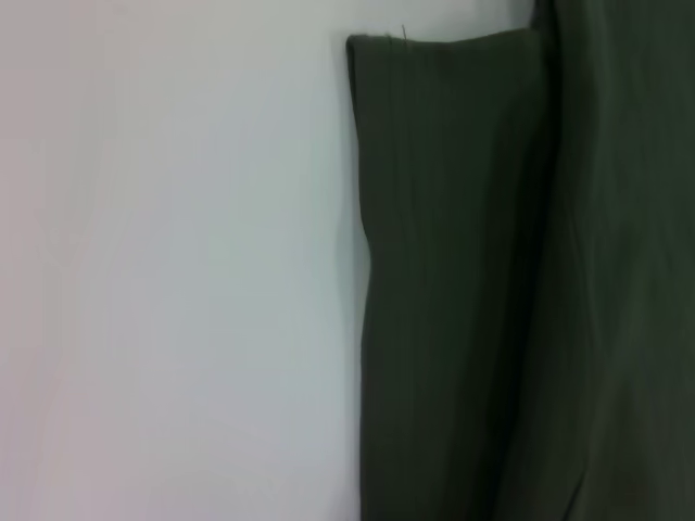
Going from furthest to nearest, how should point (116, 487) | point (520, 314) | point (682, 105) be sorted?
1. point (682, 105)
2. point (520, 314)
3. point (116, 487)

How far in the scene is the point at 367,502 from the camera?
0.657 feet

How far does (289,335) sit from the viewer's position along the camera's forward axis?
0.628 ft

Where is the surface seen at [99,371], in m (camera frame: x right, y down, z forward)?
(-0.060, 0.027, 0.168)

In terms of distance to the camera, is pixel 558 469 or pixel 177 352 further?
pixel 558 469

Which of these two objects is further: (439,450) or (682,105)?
(682,105)

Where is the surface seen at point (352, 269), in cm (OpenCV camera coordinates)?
(0.4, 0.2, 20.4)

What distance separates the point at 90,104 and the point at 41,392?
0.075 metres

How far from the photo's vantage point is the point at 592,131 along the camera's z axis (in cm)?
23.5

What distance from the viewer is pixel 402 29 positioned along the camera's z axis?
0.228 m

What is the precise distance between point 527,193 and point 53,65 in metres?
0.158

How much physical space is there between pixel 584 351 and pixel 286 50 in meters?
0.136

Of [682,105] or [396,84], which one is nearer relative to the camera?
[396,84]

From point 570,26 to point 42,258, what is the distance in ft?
0.645

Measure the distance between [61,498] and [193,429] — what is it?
0.035 m

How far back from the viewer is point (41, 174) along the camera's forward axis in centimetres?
16.8

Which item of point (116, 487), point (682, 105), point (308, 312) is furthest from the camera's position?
point (682, 105)

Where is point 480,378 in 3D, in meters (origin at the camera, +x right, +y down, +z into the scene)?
(0.047, 0.038, 0.220)

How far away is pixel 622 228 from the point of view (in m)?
0.251

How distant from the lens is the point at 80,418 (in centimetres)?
16.4

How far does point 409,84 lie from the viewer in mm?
222

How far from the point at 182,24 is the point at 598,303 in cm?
16.2

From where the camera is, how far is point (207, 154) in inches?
7.44
